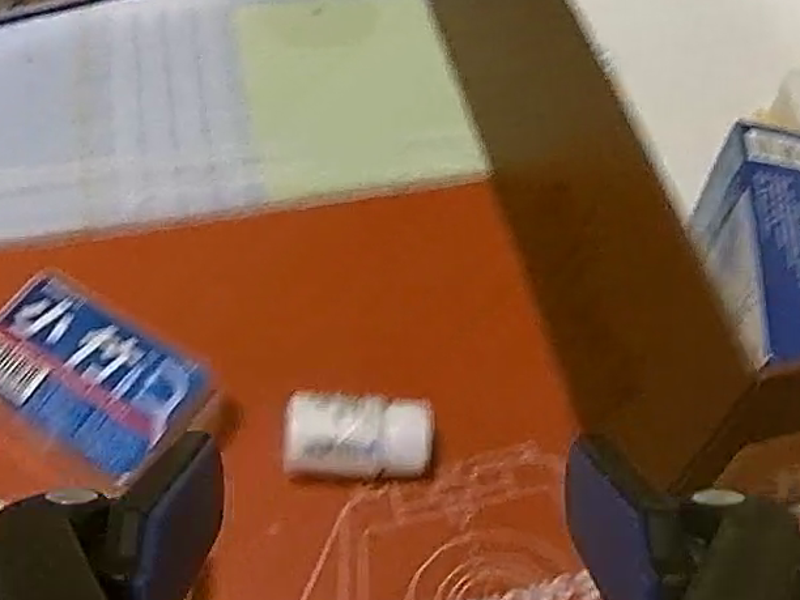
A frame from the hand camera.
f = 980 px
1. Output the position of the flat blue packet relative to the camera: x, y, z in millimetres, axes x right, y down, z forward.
[-100, 56, 307]
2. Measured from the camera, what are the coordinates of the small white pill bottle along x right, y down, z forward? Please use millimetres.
[-12, 72, 314]
